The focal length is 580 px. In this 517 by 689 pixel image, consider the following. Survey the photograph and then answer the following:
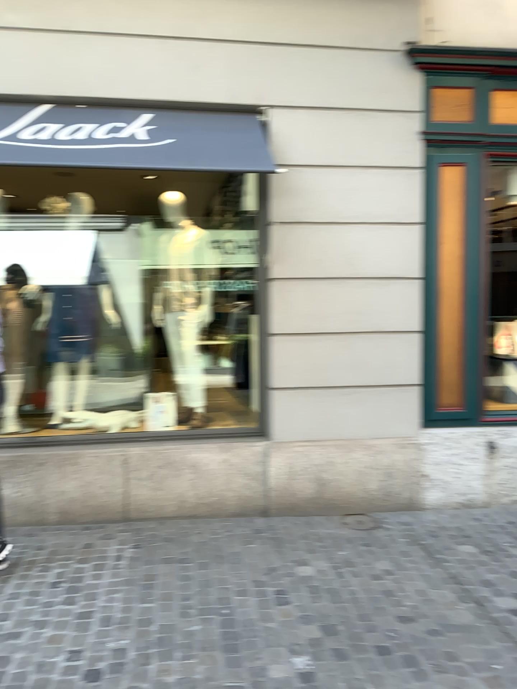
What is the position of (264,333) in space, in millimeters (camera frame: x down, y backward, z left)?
(-64, -4227, -32)

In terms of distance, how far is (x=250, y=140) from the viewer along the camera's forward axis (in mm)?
3803

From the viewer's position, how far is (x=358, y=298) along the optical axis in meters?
4.27

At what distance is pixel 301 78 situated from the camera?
411cm

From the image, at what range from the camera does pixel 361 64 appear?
4172mm

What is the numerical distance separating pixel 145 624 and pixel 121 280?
2668 millimetres

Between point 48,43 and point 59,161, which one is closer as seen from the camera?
point 59,161

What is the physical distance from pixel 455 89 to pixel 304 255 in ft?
5.56

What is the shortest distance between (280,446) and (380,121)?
2498 millimetres

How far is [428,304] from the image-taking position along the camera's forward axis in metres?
4.38

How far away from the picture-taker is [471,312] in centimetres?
438

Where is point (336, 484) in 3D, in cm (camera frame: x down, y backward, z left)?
(106, -430, -57)

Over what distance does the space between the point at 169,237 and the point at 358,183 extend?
1.53 m

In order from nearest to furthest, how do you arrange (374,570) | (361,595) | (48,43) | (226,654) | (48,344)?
(226,654)
(361,595)
(374,570)
(48,43)
(48,344)

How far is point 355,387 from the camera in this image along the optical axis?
4.31m

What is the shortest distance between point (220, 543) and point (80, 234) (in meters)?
2.57

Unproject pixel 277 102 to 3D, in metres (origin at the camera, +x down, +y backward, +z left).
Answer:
(-1.71, -4.09, -0.13)

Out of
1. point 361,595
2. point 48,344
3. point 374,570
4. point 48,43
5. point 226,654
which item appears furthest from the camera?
point 48,344

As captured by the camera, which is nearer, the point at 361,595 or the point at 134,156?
the point at 361,595

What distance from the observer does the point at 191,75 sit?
399cm

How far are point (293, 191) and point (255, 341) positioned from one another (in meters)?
1.13

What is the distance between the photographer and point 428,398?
4.41 m

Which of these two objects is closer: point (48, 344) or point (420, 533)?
point (420, 533)
